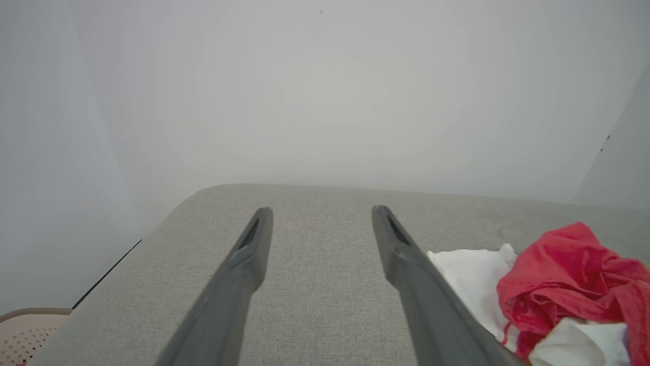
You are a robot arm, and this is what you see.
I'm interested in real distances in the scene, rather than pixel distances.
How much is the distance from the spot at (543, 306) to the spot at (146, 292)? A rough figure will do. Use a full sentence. From the spot at (543, 306) to the spot at (146, 292) it is 41 centimetres.
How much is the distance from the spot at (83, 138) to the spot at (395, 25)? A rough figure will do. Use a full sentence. From the spot at (83, 138) to the spot at (395, 25) it is 80 centimetres.
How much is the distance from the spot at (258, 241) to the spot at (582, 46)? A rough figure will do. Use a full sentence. From the spot at (258, 241) to the spot at (582, 46) it is 85 centimetres.
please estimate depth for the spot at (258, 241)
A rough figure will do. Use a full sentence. The distance between the lens and the spot at (258, 241) is 8 centimetres.
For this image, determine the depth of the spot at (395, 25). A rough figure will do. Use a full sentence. The spot at (395, 25) is at a depth of 53 centimetres.
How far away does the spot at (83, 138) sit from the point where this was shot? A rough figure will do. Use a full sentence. The spot at (83, 138) appears at a camera distance of 61 centimetres.
